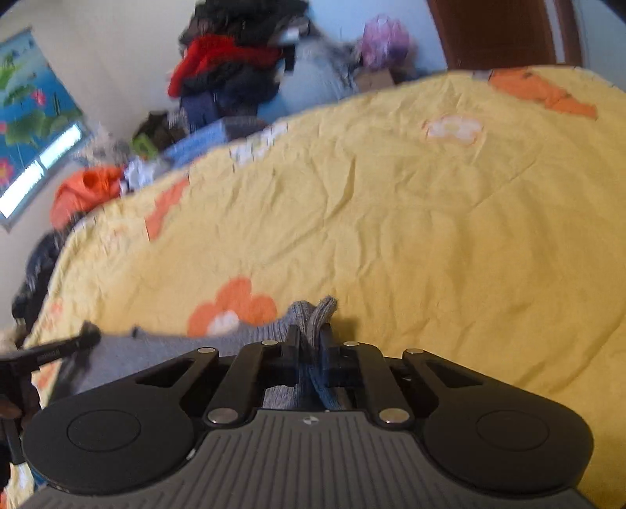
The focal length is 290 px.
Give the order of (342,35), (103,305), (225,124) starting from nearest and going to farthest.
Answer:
1. (103,305)
2. (225,124)
3. (342,35)

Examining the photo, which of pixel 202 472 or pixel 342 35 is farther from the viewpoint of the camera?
pixel 342 35

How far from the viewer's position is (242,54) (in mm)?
1192

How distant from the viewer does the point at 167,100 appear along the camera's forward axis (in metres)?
2.064

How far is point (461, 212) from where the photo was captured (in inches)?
7.14

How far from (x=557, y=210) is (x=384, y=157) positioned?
16.4 centimetres

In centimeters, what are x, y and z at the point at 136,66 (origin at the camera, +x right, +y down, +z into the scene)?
(-153.4, -173.1, 179.4)

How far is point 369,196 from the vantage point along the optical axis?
9.28 inches

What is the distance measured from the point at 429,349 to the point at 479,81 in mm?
369

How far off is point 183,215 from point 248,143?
161 millimetres

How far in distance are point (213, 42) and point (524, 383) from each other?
5.489ft

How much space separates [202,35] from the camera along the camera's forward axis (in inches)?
44.91

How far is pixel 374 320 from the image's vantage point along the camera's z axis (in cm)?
16.5

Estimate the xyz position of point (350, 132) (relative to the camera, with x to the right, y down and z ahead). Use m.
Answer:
(0.047, -0.152, 0.316)

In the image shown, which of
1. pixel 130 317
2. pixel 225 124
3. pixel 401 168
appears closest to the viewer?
pixel 401 168

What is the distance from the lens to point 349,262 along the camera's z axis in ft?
0.665

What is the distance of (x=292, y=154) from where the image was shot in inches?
13.41

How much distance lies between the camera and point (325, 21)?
1421mm

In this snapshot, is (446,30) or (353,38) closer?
(446,30)

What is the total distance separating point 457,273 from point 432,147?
0.143 meters

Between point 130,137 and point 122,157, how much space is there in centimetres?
53.6

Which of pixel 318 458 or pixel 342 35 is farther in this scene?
pixel 342 35

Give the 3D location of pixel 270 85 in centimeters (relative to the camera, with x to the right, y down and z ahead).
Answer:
(-20.9, -93.2, 132.7)
